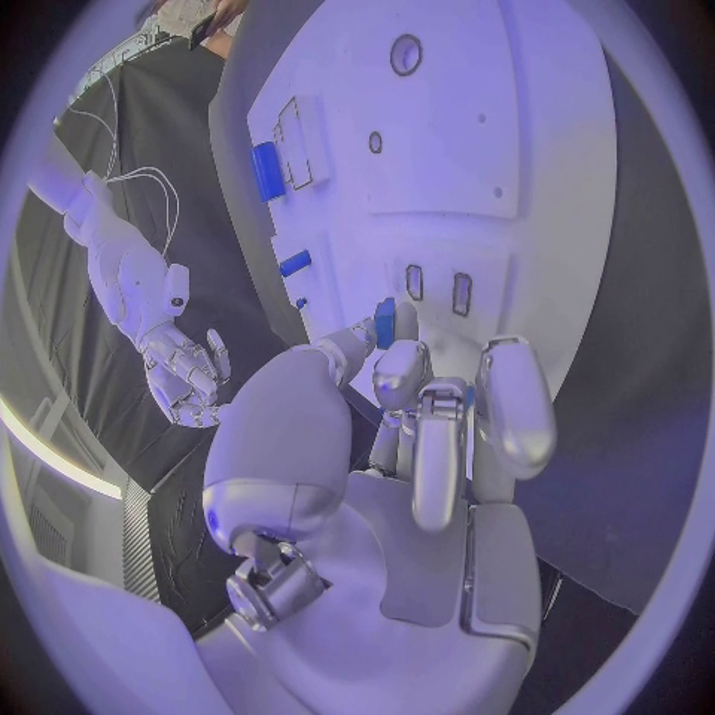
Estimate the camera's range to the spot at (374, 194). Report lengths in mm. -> approximately 130 mm
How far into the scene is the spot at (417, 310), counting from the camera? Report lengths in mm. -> approximately 155 mm
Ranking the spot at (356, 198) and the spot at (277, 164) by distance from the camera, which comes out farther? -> the spot at (277, 164)
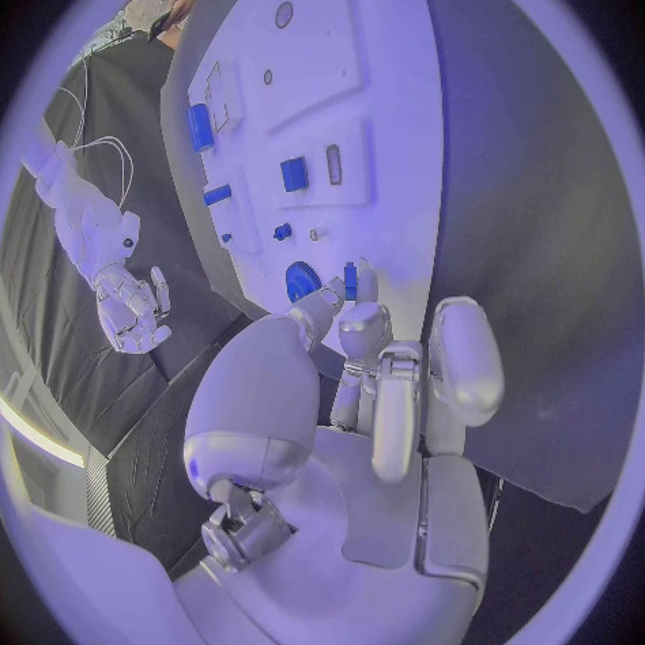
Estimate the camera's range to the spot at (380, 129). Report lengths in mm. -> approximately 94 mm
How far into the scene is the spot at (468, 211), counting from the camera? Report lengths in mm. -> approximately 88 mm
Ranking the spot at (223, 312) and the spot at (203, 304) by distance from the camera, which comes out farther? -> the spot at (223, 312)
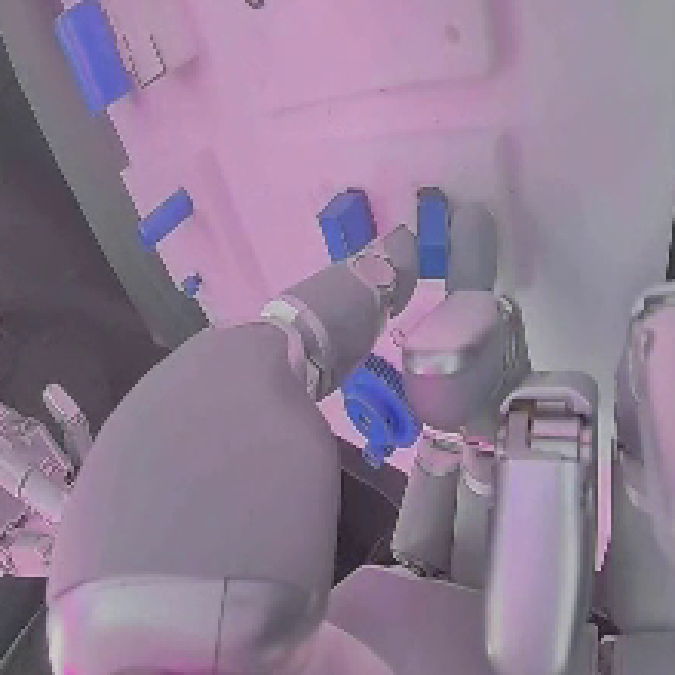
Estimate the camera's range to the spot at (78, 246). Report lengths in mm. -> approximately 1037 mm
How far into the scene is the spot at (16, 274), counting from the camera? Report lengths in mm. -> approximately 908 mm
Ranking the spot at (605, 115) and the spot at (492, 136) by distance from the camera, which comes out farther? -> the spot at (492, 136)
